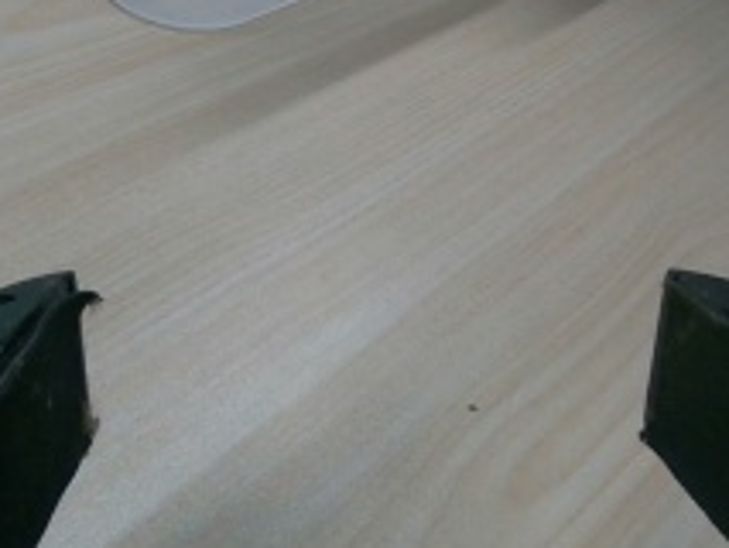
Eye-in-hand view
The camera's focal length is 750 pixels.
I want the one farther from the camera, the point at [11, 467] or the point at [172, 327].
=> That would be the point at [172, 327].
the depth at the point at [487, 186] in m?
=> The depth is 0.214m.
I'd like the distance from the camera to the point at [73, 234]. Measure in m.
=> 0.167m or so.
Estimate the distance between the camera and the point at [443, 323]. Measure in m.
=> Somewhere near 0.180m.
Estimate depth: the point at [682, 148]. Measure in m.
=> Its depth is about 0.249m.
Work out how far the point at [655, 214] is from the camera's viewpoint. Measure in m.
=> The depth is 0.226m.
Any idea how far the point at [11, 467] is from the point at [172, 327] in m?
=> roughly 0.087m
